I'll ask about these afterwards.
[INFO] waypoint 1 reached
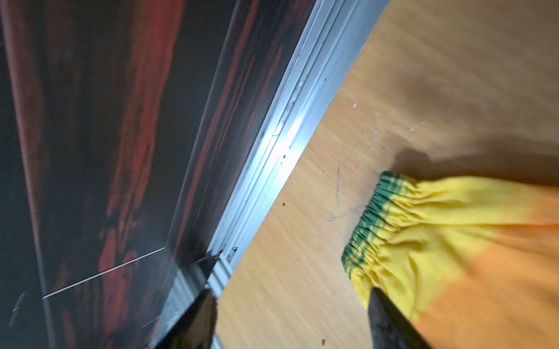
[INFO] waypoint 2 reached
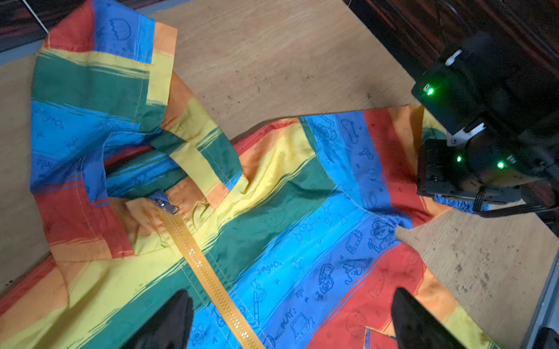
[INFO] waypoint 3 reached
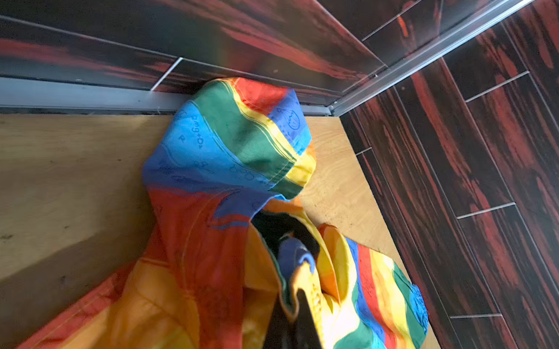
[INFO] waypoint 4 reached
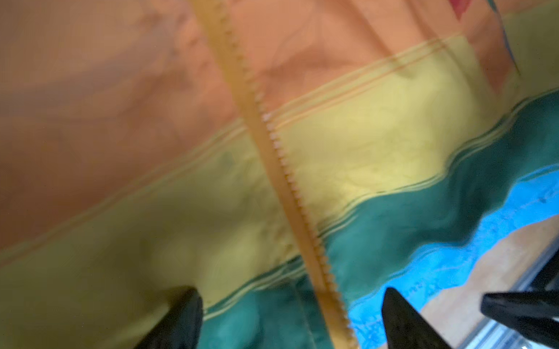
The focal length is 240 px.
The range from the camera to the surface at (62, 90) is 67mm.
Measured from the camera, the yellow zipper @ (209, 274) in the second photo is 279mm away.
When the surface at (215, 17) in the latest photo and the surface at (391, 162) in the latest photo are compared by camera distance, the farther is the surface at (391, 162) in the latest photo.
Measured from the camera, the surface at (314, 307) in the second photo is 293mm away.
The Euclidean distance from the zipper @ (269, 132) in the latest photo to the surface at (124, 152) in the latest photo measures 48mm.
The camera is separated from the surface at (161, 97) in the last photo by 77mm.
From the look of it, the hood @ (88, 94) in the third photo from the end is 287mm from the camera.
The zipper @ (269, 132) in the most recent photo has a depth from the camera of 92mm.
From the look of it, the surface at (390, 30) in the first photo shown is 140mm from the camera.
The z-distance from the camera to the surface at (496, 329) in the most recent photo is 236mm.
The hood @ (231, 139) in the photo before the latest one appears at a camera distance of 238mm.
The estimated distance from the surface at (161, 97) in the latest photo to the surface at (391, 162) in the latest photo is 101mm.
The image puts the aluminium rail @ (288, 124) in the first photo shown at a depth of 222mm.
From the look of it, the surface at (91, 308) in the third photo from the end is 238mm from the camera.
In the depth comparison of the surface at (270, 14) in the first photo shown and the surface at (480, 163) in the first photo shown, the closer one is the surface at (480, 163) in the first photo shown.
